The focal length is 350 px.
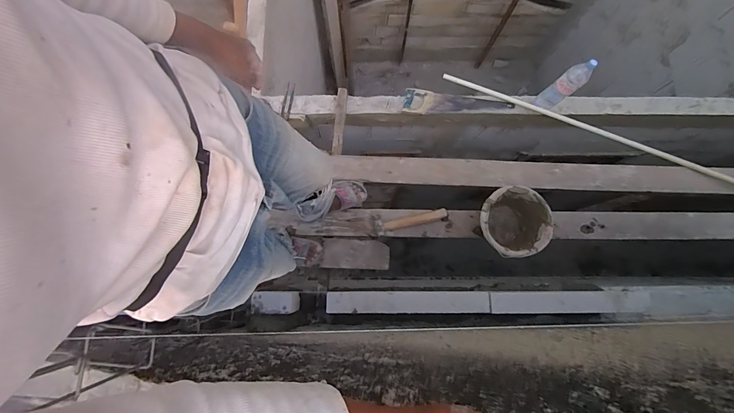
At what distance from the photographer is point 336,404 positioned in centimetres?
38.6

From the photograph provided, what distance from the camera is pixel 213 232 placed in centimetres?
42.8

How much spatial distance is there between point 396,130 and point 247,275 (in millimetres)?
1507

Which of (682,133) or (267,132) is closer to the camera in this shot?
(267,132)

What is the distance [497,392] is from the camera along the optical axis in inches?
23.28

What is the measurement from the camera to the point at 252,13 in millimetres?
1729

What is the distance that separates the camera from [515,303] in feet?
4.352

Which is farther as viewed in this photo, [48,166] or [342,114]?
[342,114]

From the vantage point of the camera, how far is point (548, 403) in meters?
0.527

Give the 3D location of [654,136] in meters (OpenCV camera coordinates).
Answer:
(1.716, -0.418, 2.081)

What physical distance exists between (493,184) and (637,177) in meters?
0.647

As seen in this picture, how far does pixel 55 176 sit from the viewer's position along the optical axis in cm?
22.8

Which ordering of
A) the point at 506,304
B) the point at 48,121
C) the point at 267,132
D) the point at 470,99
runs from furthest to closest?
the point at 470,99, the point at 506,304, the point at 267,132, the point at 48,121

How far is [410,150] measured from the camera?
7.111 ft

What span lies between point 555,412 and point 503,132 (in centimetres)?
168.7

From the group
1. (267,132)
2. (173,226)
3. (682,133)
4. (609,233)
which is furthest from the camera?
(682,133)

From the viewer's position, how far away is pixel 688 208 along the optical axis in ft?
4.934

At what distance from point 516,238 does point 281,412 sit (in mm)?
1238

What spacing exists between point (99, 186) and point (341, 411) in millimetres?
319

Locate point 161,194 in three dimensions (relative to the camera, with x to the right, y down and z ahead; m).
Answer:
(-0.187, -0.011, 0.318)

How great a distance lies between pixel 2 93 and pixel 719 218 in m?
2.144

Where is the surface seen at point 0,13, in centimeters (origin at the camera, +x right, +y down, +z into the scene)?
(-19.2, -10.1, 18.2)

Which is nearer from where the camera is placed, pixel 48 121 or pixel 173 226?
pixel 48 121
